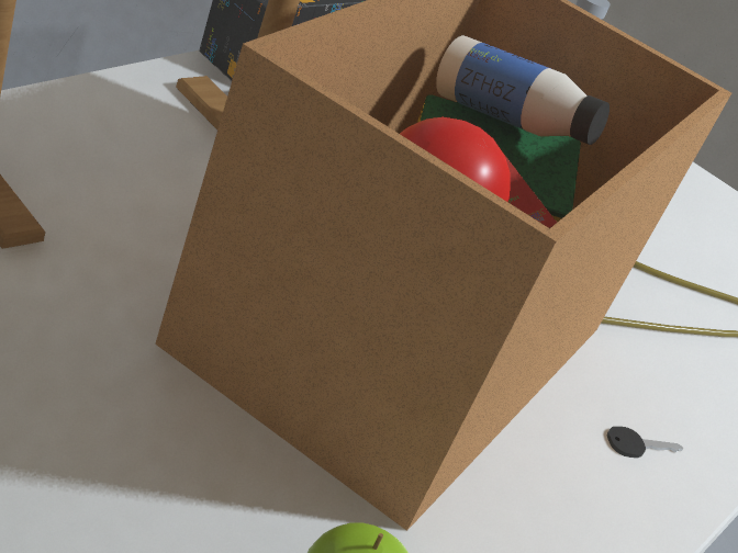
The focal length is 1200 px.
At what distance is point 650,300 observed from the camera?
1005mm

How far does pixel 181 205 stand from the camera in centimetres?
89.5

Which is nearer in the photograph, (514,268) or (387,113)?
(514,268)

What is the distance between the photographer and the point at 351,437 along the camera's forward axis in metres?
0.707

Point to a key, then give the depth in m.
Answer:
(635,443), 0.840 m

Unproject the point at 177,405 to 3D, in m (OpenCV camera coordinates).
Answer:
(-0.116, 0.078, 0.731)

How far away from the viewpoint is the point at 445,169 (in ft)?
1.991

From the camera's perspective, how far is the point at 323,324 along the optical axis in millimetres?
686

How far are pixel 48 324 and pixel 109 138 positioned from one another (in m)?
0.228

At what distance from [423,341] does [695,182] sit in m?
0.648

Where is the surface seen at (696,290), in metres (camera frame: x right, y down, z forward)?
(0.284, 0.012, 1.038)

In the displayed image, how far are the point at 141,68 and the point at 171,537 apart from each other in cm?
50.5

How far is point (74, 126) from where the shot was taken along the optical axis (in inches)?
36.64

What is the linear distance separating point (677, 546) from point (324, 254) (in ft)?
1.023

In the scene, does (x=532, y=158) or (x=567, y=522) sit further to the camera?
(x=532, y=158)

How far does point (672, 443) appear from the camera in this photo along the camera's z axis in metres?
0.855

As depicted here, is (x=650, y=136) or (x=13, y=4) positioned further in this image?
(x=650, y=136)

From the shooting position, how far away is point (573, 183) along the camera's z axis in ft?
2.677
